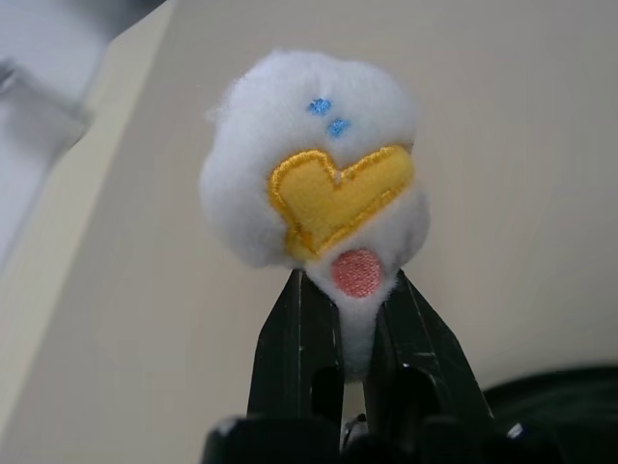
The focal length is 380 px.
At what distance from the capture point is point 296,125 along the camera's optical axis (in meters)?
0.07

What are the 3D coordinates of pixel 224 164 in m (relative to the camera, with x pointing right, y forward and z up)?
(-0.017, 0.075, 0.014)

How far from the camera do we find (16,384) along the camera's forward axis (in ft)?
1.11

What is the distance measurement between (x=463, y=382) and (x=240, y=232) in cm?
4.7

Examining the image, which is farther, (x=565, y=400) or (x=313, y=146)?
(x=565, y=400)

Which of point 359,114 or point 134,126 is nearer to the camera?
point 359,114

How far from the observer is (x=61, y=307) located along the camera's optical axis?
0.35 meters

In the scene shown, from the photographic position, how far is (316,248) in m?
0.07

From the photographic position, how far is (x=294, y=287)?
0.07 meters

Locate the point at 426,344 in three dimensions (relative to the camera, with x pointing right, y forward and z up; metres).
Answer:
(0.020, 0.064, -0.019)

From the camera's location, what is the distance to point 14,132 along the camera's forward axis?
0.48 m

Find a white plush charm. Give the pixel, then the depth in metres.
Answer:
[315, 170], 0.072 metres

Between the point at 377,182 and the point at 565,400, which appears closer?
the point at 377,182

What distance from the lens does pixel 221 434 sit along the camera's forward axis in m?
0.05

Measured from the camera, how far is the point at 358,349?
72mm

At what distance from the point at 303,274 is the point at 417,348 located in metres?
0.03

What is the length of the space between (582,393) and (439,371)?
3.10 inches

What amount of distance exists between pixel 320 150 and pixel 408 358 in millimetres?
40
